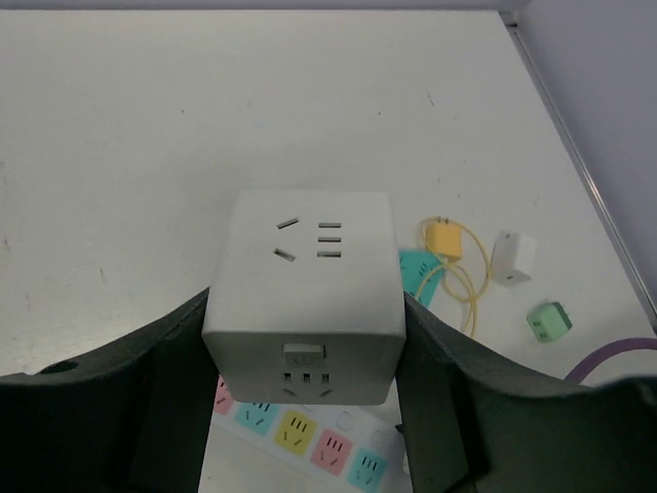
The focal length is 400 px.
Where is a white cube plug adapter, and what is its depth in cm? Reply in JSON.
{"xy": [304, 328], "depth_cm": 11.1}
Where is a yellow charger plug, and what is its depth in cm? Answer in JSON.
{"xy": [441, 233], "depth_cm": 53.3}
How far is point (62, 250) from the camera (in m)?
0.39
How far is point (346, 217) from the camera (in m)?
0.14
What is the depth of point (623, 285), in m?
0.65
